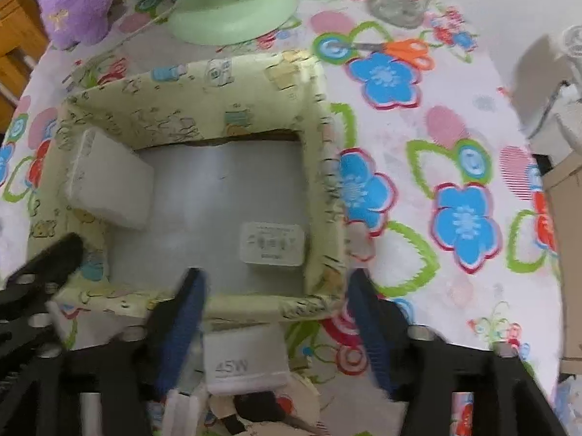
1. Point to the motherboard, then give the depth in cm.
Not in view
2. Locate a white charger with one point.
x=273, y=242
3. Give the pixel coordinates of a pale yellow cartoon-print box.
x=200, y=79
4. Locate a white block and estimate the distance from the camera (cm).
x=109, y=182, 19.6 centimetres
